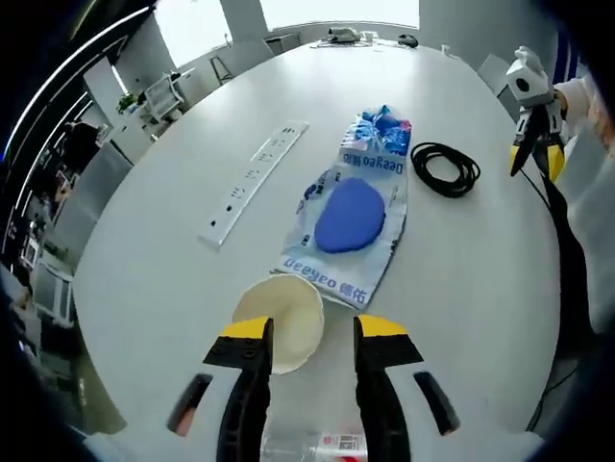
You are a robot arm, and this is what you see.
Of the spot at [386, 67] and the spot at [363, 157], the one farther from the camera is the spot at [386, 67].
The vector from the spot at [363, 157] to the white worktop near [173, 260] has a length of 0.33 meters.
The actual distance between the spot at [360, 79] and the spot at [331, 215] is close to 0.52 meters.
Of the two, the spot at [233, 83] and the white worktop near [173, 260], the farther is the spot at [233, 83].
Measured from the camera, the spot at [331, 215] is 0.24 meters away.
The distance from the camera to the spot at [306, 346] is 0.12 meters.
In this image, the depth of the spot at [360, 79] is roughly 0.49 meters.
